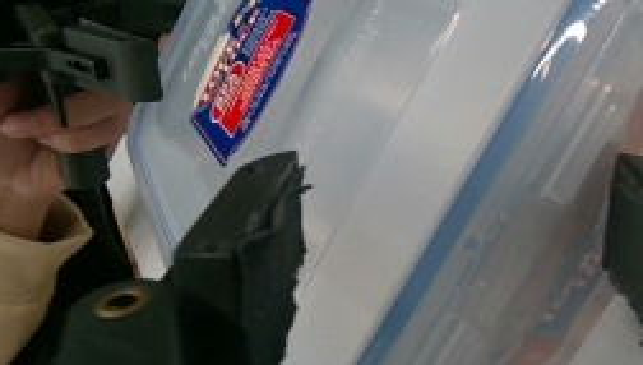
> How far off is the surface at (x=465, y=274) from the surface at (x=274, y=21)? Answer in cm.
10.1
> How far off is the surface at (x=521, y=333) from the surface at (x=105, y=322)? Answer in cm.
7.7
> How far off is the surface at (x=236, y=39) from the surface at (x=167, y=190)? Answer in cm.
5.2
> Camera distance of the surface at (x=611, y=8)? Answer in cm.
7.5
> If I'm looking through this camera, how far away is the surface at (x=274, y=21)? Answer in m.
0.160
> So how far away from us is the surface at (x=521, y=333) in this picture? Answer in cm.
10.7
